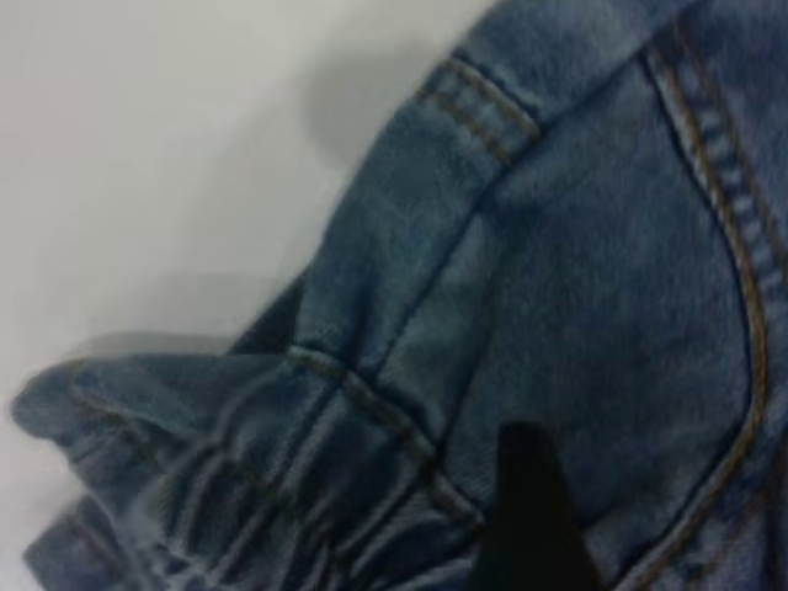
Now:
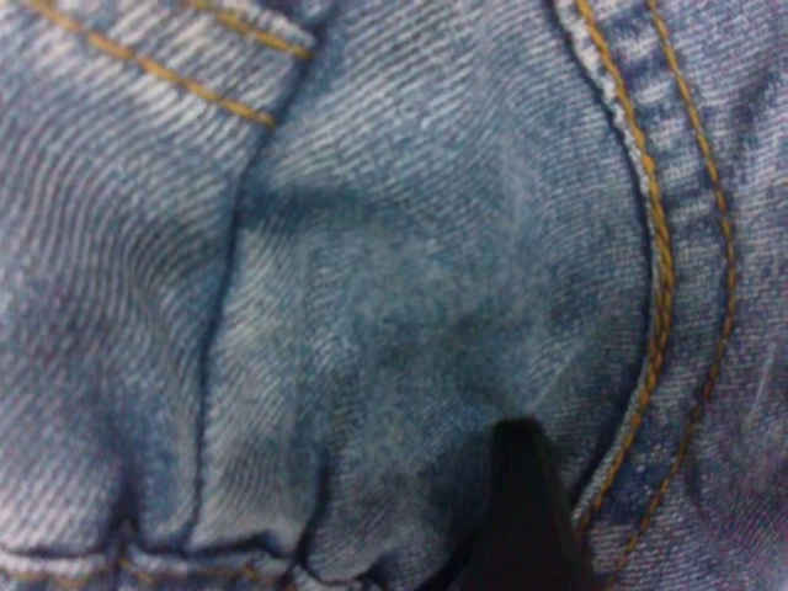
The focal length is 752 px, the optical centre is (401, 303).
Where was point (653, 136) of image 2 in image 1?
out of view
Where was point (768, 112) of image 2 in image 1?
out of view
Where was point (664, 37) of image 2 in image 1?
out of view
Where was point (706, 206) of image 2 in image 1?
out of view
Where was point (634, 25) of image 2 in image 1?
out of view
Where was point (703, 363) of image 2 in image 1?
out of view
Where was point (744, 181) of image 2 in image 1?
out of view
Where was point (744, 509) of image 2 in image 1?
out of view
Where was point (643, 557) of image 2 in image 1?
out of view
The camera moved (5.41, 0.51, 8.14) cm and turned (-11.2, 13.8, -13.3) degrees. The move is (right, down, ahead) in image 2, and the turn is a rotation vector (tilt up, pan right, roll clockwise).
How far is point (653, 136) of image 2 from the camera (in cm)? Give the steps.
Same point in image 1: out of view, so can't triangulate
Estimated depth ≈ 11.3 cm
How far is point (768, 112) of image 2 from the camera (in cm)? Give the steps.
Same point in image 1: out of view, so can't triangulate
Estimated depth ≈ 11.4 cm
